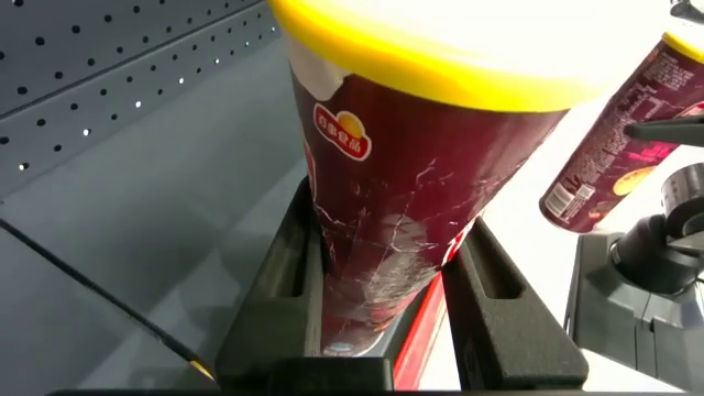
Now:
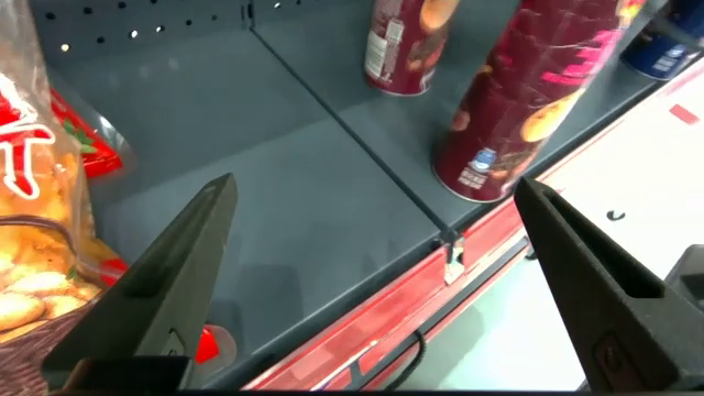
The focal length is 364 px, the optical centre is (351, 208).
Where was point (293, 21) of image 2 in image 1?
[58, 175]
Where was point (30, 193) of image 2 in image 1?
out of view
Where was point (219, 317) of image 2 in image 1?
out of view
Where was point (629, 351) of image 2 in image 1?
on the gripper
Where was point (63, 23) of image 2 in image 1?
out of view
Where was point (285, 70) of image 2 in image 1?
[53, 270]
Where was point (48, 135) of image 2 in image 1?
out of view
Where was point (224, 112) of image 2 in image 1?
out of view
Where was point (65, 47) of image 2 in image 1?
out of view
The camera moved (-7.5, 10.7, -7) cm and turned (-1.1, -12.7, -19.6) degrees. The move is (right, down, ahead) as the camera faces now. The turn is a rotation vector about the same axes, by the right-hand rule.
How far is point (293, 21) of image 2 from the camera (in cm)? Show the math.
Match in image 1: (58, 175)
Lens distortion: small
Without the rotation = (58, 175) rotated by (1.1, 12.7, 19.6) degrees = (195, 101)
Disparity in x = 195 - 293 = -98 px
Pixels from centre = 195 - 351 = -156 px
Depth = (focal length * move right - pixels from centre * move ahead) / disparity = (364 * (-7.5) - (-156) * (-7)) / (-98) = (-2730 - 1092) / (-98) = -3822 / (-98) = 39.0 cm
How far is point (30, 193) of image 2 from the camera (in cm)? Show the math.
Match in image 1: out of view, so can't triangulate
Depth ~ 14.8 cm
